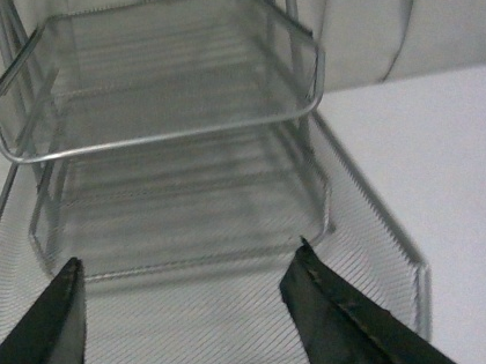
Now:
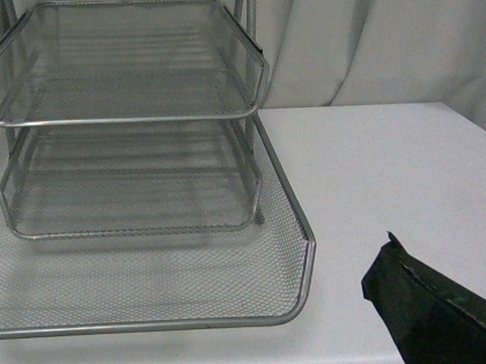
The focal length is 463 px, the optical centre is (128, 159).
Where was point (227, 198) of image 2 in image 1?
[287, 204]
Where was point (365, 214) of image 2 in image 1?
[456, 204]
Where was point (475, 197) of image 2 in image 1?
out of view
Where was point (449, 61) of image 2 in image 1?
out of view
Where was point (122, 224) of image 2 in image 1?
[172, 251]
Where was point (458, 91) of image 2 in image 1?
out of view
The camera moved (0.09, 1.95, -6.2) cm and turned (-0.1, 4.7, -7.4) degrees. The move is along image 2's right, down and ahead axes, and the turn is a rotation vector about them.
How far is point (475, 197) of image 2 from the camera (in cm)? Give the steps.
In image 1: out of view, so can't triangulate
Depth ≈ 57.5 cm
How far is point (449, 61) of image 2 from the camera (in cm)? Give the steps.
In image 1: out of view, so can't triangulate
Depth ≈ 71.6 cm
